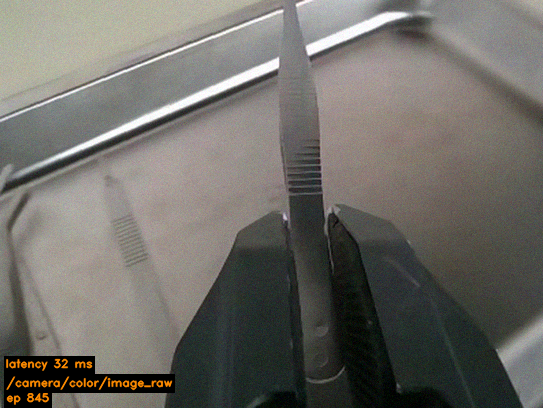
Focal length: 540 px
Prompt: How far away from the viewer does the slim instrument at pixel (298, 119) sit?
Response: It's about 102 mm away.

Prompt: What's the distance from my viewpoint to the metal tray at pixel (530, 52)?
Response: Roughly 250 mm.

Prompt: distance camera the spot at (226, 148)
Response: Close to 236 mm.

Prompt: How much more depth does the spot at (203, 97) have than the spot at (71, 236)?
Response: It's 38 mm farther away.

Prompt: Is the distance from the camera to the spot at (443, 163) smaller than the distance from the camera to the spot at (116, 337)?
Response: nope

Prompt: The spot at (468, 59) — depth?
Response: The depth is 269 mm.

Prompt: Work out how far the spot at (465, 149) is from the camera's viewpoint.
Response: Around 231 mm.

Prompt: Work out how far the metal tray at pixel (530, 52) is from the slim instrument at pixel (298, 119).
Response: About 196 mm, straight-line.

